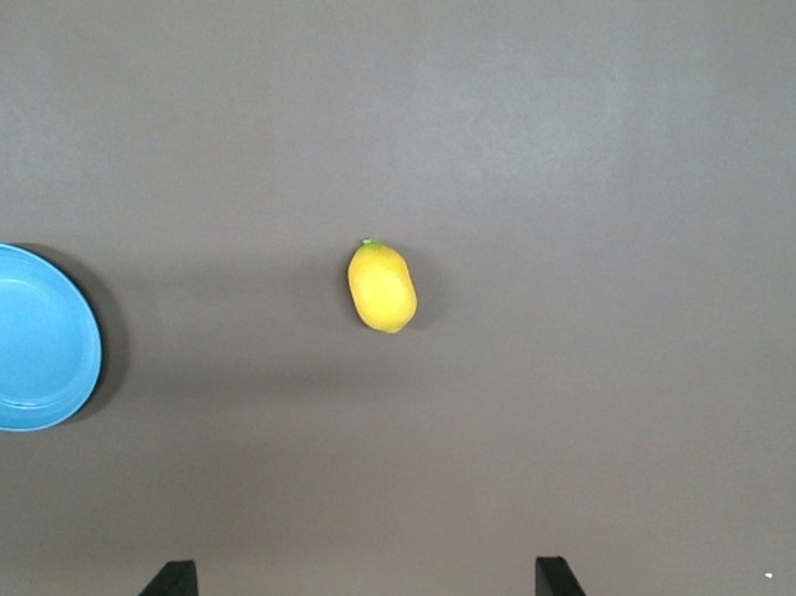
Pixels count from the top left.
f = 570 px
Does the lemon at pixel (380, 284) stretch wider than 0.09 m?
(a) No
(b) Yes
a
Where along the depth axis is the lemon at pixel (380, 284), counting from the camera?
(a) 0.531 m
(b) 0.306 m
a
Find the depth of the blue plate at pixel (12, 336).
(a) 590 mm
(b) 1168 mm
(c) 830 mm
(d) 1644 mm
a
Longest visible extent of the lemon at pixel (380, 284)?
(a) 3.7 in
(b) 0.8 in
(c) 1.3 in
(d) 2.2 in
a
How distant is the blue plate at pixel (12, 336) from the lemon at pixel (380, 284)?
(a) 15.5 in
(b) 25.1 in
a
